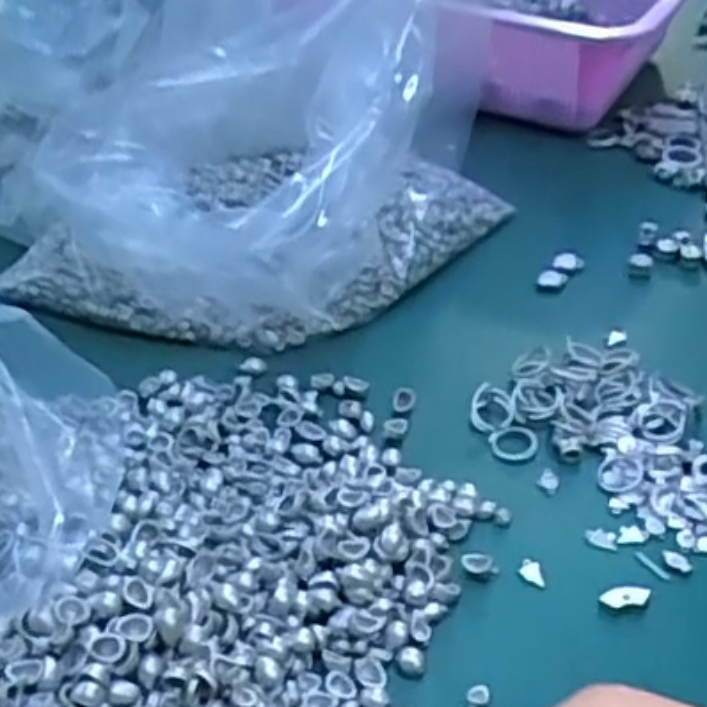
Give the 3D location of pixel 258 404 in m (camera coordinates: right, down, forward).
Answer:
(-0.045, 0.024, 0.489)

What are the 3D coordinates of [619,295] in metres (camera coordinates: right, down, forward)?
(0.143, -0.031, 0.551)

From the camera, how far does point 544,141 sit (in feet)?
2.230

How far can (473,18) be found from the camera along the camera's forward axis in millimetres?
626

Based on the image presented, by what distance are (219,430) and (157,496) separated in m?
0.057

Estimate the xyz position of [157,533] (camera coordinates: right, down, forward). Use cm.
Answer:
(-7.6, 7.0, 39.9)

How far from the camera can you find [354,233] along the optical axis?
535 millimetres

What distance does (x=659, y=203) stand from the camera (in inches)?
23.82

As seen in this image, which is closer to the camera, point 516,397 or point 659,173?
point 516,397

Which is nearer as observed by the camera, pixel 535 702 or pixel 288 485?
pixel 535 702

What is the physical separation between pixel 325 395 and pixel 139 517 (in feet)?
0.391

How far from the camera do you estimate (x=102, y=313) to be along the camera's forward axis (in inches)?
21.10

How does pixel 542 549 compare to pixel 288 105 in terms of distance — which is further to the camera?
pixel 288 105

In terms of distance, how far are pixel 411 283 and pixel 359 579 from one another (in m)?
0.207

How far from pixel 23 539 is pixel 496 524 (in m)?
0.186

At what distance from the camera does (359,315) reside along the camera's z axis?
0.542m

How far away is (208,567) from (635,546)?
0.173 m

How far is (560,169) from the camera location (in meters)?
0.657

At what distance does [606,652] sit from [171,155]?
0.363 m

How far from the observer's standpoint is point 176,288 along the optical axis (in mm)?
517

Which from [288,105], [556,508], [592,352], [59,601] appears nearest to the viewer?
[59,601]

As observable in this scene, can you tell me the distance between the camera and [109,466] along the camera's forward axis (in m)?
0.438

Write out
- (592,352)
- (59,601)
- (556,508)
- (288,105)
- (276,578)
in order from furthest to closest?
(288,105)
(592,352)
(556,508)
(276,578)
(59,601)
